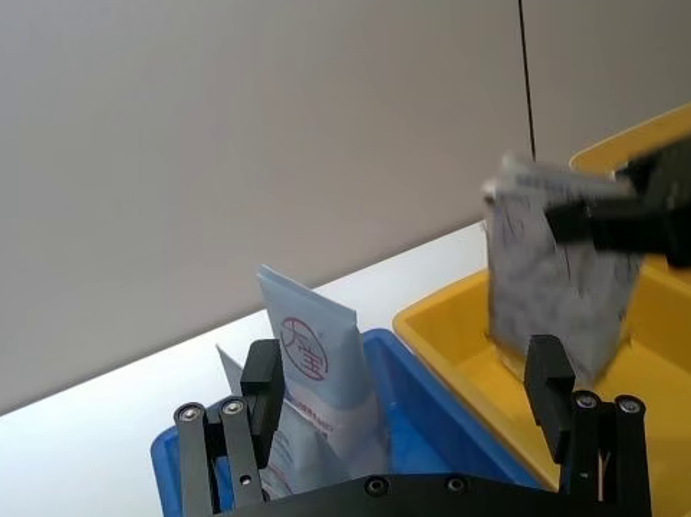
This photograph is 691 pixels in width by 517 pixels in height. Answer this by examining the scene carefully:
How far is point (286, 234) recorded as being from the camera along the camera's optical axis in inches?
22.67

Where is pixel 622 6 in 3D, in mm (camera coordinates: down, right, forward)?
(-273, 301, 603)

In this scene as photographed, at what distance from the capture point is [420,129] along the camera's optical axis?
58.8 centimetres

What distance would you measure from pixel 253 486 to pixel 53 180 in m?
0.421

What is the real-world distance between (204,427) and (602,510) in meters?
0.098

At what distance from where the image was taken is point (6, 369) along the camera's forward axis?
51.3 cm

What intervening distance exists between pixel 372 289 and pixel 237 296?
13.7 cm

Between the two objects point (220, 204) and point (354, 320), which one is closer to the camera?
point (354, 320)

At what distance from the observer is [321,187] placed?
571mm

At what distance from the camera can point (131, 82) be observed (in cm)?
47.3

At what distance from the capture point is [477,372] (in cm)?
44.1

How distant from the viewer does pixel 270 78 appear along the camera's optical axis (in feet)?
1.678

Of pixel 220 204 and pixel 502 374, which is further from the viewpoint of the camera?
pixel 220 204

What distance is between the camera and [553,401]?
5.92 inches

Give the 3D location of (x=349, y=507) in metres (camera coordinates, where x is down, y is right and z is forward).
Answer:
(0.051, 0.001, 0.113)

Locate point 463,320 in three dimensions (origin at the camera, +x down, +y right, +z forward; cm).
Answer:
(5.0, 9.4, 44.3)

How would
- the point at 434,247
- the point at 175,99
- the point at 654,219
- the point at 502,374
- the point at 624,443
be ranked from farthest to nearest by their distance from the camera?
the point at 434,247 > the point at 175,99 > the point at 502,374 > the point at 654,219 > the point at 624,443

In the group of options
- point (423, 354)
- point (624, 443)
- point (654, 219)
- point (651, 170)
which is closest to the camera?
point (624, 443)

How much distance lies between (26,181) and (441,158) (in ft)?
1.275

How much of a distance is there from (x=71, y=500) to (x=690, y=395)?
0.449m

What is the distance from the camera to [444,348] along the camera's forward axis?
0.443 metres

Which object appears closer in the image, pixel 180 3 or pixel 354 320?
pixel 354 320

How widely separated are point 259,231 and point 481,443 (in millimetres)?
328
